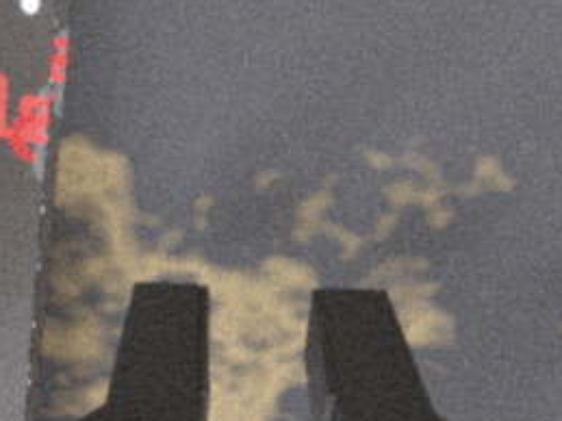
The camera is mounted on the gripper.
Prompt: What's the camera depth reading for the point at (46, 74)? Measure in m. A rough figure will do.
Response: roughly 0.09 m

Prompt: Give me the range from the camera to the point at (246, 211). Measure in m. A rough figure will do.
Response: roughly 0.12 m

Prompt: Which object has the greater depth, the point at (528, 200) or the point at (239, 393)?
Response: the point at (239, 393)

